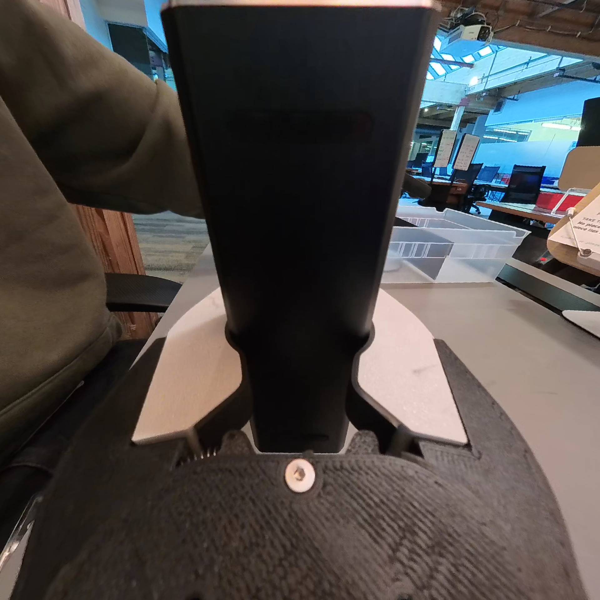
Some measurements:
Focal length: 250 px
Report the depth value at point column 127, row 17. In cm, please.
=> Roughly 361.2 centimeters
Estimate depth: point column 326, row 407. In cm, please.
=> Roughly 10.2 centimeters
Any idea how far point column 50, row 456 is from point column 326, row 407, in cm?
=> Roughly 22.2 centimeters
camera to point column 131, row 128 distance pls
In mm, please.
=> Roughly 284 millimeters
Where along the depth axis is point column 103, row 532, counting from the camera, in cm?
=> Roughly 4.3 centimeters
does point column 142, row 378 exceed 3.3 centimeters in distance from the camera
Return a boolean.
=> True
